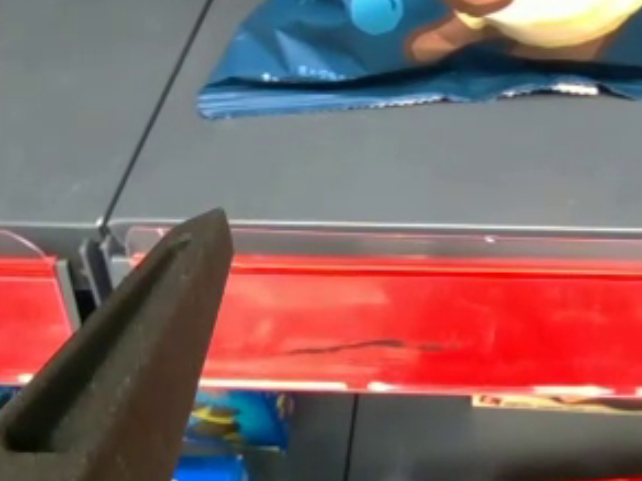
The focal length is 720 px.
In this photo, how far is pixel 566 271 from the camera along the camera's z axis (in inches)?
7.06

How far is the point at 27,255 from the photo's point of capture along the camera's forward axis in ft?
0.697

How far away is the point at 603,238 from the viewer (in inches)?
6.98

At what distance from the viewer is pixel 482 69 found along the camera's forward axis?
22.1 centimetres

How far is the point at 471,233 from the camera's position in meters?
0.184
